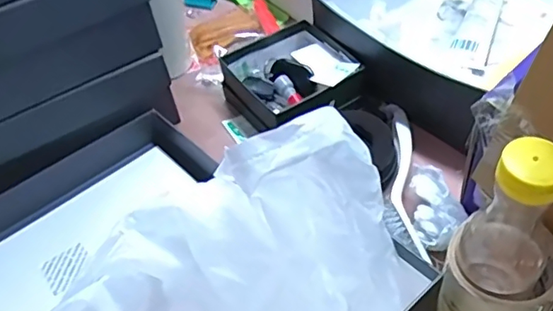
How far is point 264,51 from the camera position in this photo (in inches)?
25.25

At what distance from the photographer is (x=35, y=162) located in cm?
54.4

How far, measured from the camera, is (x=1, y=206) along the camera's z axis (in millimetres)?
535

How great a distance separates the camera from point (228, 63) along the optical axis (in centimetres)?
63.0

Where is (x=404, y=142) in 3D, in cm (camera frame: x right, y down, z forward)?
(13.3, -1.3, 55.1)

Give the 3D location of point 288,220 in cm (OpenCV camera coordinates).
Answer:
(0.8, 4.1, 34.3)

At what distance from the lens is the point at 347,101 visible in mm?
600

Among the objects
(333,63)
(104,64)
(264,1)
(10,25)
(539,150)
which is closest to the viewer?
(539,150)

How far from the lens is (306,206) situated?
1.175ft

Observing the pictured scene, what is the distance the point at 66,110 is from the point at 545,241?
17.13 inches

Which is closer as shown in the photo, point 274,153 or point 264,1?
point 274,153

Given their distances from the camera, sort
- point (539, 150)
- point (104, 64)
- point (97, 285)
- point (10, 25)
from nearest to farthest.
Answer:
point (539, 150) → point (97, 285) → point (10, 25) → point (104, 64)

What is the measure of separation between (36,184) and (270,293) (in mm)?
297

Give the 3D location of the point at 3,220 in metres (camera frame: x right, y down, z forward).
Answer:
(-0.250, 0.062, 0.540)

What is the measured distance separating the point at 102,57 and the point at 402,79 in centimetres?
30.9

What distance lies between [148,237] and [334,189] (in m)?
0.140

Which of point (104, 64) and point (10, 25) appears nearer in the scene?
point (10, 25)

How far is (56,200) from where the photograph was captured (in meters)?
0.567

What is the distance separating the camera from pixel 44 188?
1.820 feet

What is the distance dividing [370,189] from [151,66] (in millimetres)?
299

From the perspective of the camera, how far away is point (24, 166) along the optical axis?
0.543 meters

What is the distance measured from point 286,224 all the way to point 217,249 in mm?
59

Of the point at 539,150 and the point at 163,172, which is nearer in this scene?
the point at 539,150
